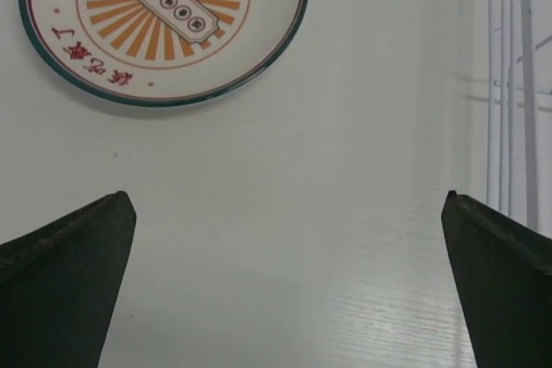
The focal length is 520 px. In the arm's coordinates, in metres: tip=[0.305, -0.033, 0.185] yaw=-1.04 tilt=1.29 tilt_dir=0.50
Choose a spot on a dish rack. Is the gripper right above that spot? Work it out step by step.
Dish rack: pixel (527, 22)
Going straight down, the gripper lands at: (268, 296)
Error right in the image ≈ 0.198 m
Error up in the image ≈ 0.206 m
Image right, in the arm's axes = (cos(yaw), sin(yaw)) = (cos(-1.04), sin(-1.04)) = (0.506, -0.862)
Image up, in the arm's axes = (-sin(yaw), cos(yaw)) = (0.862, 0.506)
Move = error right * image right + error up * image up = 0.198 * (0.506, -0.862) + 0.206 * (0.862, 0.506) = (0.278, -0.066) m
Goal = tip + move = (0.305, -0.033) + (0.278, -0.066) = (0.583, -0.099) m
Length of the move = sqrt(0.278^2 + (-0.066)^2) = 0.286 m
Lined up (within 0.02 m)? 0.286 >= 0.02, so no
